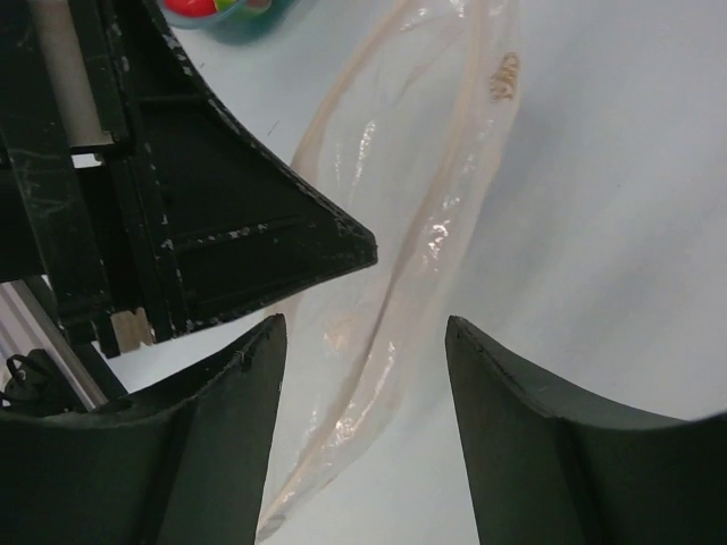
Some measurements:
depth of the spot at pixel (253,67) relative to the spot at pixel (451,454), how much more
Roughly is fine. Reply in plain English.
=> Measured from the camera, the spot at pixel (253,67) sits behind the spot at pixel (451,454) by 14 centimetres.
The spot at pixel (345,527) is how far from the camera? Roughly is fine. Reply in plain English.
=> From where the picture was taken, the spot at pixel (345,527) is about 37 centimetres away.
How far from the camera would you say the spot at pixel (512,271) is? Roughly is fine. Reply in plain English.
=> In camera coordinates, the spot at pixel (512,271) has a depth of 36 centimetres.
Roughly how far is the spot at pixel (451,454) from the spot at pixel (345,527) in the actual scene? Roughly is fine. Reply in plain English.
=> The distance separating the spot at pixel (451,454) and the spot at pixel (345,527) is roughly 11 centimetres.
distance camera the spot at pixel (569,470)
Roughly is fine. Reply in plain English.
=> The spot at pixel (569,470) is at a depth of 6 centimetres.
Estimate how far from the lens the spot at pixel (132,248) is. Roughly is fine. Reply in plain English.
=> Along the camera's viewing axis, the spot at pixel (132,248) is 11 centimetres out.
